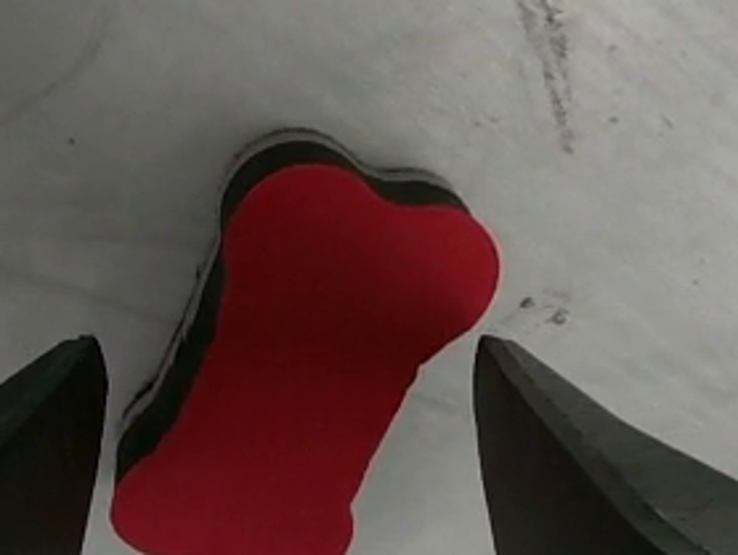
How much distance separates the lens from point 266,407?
6.10 inches

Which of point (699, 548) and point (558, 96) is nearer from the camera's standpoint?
point (699, 548)

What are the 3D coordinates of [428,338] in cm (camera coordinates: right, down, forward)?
(0.8, 0.9, 15.3)

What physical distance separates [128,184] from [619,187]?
0.076m

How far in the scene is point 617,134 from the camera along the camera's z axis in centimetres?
16.0

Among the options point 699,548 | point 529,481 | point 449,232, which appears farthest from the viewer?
point 449,232

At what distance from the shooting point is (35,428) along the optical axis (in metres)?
0.111

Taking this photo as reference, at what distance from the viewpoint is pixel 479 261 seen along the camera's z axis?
149 mm

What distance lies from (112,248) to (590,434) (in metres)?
0.081

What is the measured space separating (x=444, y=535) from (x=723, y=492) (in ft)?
0.351

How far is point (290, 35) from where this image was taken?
0.145 meters

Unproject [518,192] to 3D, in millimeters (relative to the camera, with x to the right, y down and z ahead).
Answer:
(23, -13, 162)

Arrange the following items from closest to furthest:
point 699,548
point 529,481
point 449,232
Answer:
1. point 699,548
2. point 529,481
3. point 449,232

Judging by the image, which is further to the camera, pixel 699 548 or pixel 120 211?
pixel 120 211

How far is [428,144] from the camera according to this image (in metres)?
0.156

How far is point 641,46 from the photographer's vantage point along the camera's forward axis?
154mm

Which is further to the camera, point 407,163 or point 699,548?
point 407,163

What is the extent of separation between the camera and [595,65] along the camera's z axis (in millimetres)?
154

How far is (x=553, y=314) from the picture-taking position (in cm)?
17.5

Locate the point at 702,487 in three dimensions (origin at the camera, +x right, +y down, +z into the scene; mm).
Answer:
(29, 18, 94)

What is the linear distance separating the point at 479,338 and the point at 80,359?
0.059 m

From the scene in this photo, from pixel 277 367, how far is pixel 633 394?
0.225ft

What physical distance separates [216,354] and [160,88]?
3.9 centimetres
